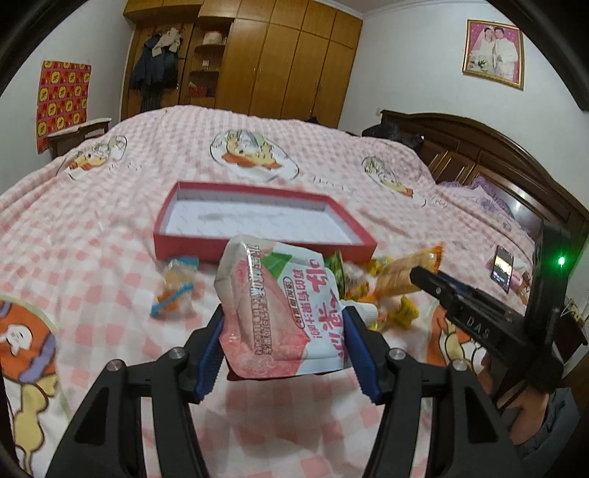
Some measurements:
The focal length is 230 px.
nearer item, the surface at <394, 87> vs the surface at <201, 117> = The surface at <201, 117>.
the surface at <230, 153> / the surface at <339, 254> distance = 49.1 cm.
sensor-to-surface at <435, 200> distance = 81.4 cm.
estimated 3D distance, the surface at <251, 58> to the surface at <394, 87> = 158.9 cm.
